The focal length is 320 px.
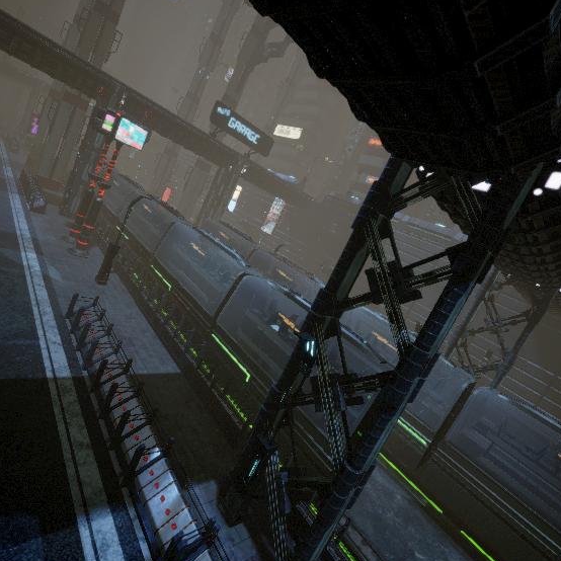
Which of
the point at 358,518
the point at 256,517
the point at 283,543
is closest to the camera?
the point at 283,543

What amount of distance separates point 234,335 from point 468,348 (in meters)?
23.5

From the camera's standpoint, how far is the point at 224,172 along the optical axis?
37.8 metres

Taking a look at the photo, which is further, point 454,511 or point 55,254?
point 55,254

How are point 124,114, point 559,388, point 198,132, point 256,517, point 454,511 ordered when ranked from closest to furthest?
point 256,517, point 454,511, point 124,114, point 559,388, point 198,132

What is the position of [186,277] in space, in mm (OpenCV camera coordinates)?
(-5372, -205, 18442)

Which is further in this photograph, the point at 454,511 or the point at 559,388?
the point at 559,388

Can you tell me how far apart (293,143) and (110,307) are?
60818 mm

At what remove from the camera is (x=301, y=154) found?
65.4 metres

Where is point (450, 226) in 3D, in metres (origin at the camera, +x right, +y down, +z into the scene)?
(23.12, -7.55, 44.39)

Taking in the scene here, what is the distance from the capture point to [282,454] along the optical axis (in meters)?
12.1

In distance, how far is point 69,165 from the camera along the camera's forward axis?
40708 millimetres

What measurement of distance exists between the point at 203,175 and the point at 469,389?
39352 mm

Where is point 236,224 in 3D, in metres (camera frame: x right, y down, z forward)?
(-7.60, -9.82, 55.03)

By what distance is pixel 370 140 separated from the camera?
5143 cm

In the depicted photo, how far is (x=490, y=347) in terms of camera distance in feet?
94.3

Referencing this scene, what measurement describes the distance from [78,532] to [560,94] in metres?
11.4

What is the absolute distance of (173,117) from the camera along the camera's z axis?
28755 millimetres

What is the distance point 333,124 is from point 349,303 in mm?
68933

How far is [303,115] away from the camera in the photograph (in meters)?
67.2

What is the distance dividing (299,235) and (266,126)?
26309 millimetres

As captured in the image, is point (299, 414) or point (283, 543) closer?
point (283, 543)

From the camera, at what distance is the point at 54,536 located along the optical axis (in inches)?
272
